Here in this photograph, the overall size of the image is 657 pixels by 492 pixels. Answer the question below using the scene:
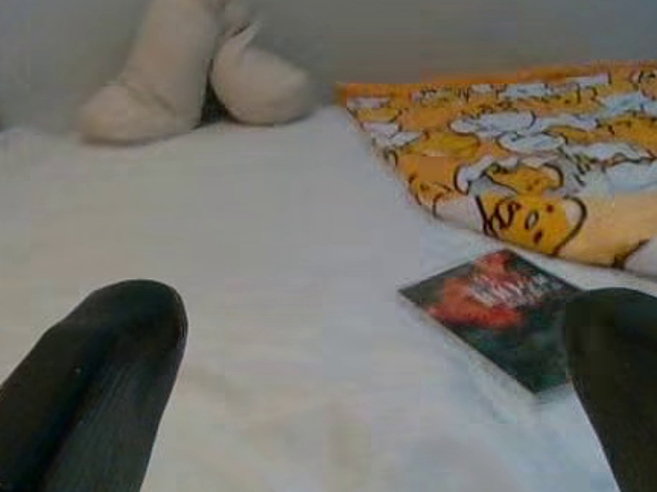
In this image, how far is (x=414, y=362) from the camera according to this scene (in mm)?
496

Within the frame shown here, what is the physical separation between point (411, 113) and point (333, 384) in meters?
0.833

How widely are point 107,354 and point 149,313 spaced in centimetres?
1.6

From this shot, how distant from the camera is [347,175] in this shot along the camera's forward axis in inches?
36.69

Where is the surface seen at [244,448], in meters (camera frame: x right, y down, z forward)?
(-0.058, 0.140, 0.419)

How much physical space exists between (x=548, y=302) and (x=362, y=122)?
2.285 ft

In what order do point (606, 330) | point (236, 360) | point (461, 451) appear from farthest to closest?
1. point (236, 360)
2. point (461, 451)
3. point (606, 330)

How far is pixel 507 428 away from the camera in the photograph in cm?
41.8

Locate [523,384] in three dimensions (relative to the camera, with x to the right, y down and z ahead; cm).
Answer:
(14.7, 10.4, 45.6)

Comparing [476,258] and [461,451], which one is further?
[476,258]

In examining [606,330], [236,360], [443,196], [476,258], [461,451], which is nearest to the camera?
[606,330]

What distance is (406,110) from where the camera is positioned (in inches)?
48.55

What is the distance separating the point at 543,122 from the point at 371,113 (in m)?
0.332

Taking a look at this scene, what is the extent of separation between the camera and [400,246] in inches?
27.56

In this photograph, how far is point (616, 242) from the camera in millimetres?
615

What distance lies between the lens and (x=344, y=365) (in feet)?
1.645

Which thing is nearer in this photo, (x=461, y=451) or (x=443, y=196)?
(x=461, y=451)

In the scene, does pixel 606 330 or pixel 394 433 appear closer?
pixel 606 330

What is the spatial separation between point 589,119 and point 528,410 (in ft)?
2.628

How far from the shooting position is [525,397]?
446mm

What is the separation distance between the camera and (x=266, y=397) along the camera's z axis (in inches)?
18.49

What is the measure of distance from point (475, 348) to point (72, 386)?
0.467 meters

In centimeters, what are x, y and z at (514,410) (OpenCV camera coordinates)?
(13.3, 11.8, 43.3)
